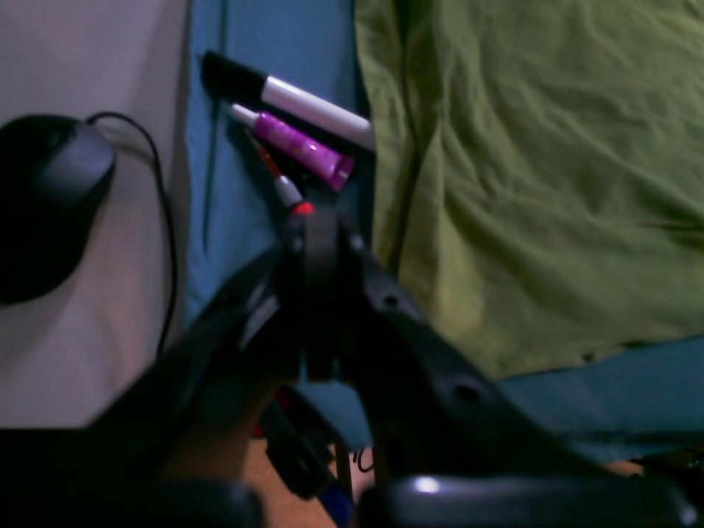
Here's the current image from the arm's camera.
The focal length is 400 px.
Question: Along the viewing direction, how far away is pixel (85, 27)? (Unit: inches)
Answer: 9.6 inches.

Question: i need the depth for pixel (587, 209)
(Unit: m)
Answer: 0.313 metres.

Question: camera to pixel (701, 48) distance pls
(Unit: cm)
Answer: 37.5 centimetres.

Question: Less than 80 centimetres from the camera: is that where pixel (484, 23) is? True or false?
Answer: True.

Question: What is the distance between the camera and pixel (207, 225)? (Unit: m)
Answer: 0.239 metres.

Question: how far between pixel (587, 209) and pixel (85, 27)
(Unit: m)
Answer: 0.372 metres.

